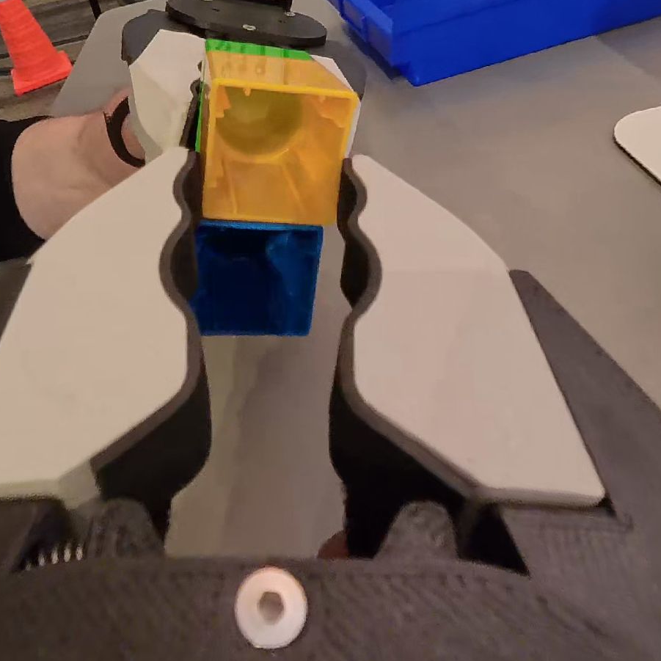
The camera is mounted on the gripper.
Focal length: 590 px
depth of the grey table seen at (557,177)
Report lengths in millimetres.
355
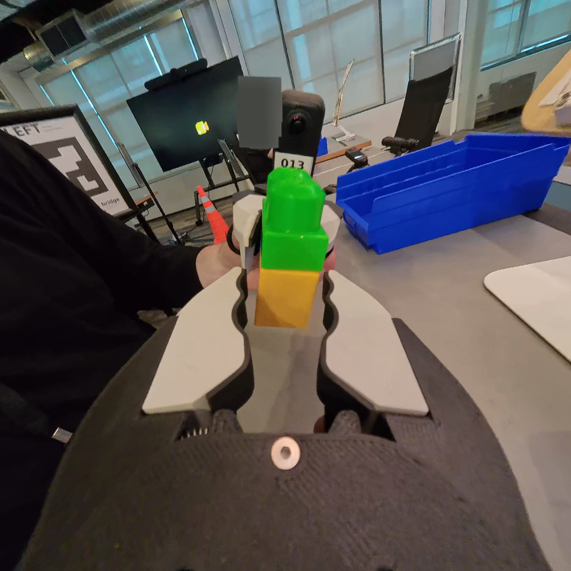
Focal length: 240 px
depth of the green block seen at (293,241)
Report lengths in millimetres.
107
